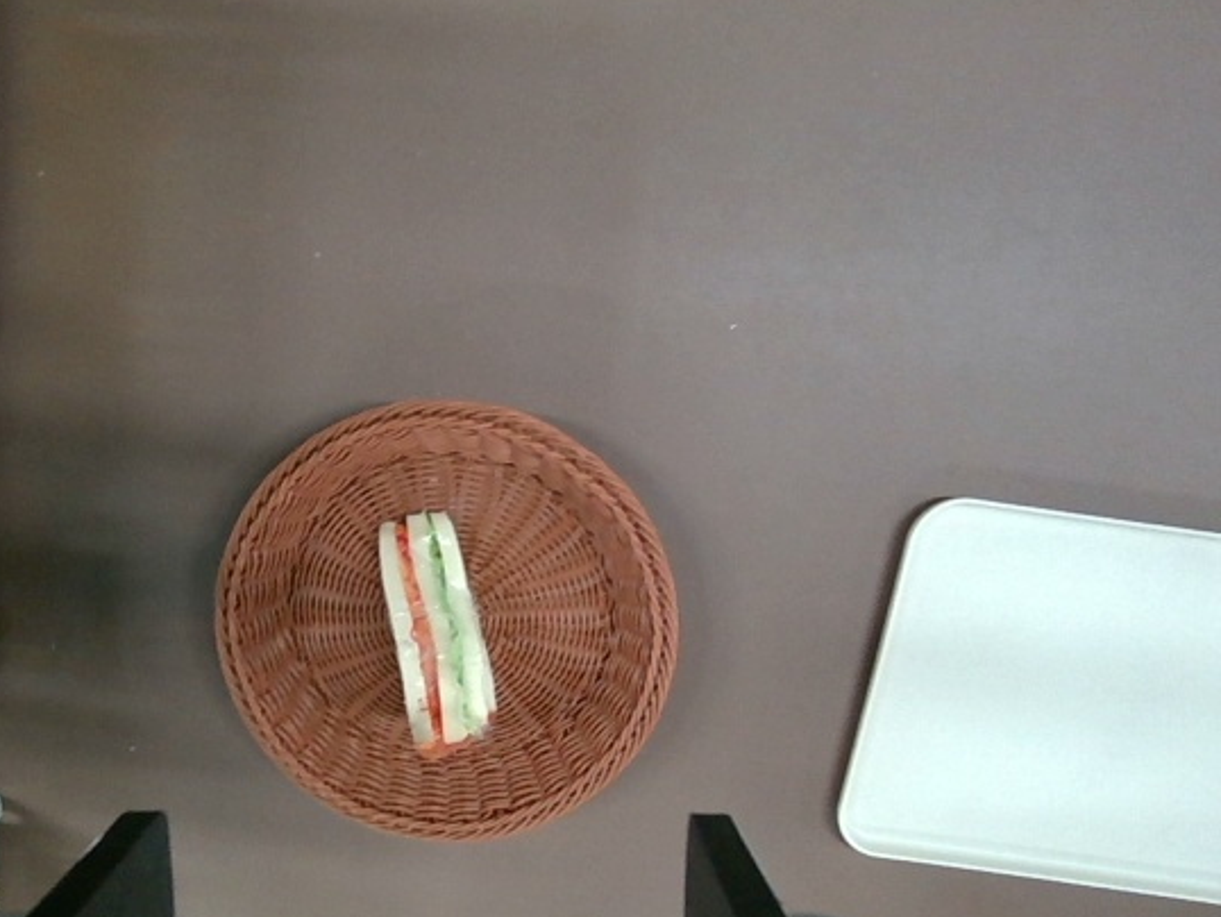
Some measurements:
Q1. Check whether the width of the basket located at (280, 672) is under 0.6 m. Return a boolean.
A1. true

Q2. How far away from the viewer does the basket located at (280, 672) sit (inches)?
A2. approximately 23.6 in

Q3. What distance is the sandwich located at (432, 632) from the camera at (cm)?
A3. approximately 52.2 cm

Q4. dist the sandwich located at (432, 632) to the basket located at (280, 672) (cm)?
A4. approximately 13.9 cm

